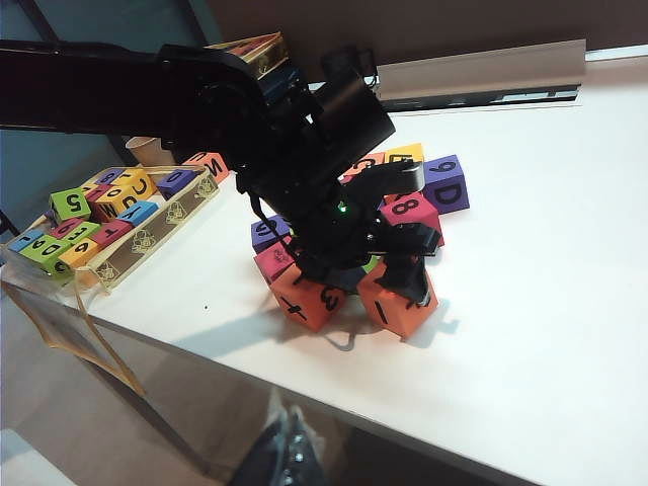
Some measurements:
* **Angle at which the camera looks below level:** 35 deg
